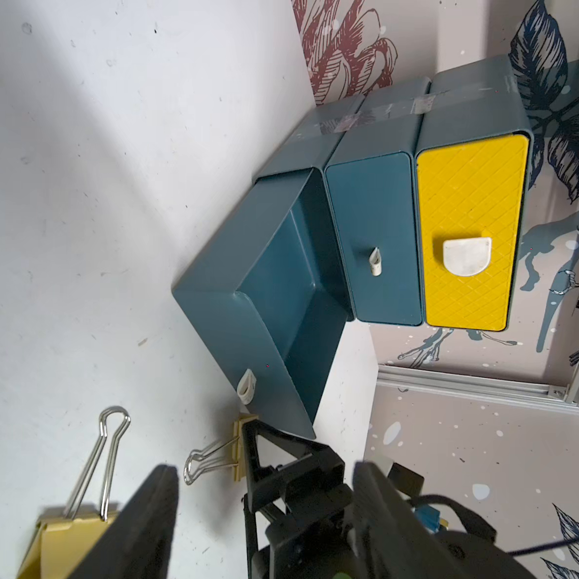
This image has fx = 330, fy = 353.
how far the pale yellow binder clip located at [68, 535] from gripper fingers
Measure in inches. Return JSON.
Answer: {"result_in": 5.9}
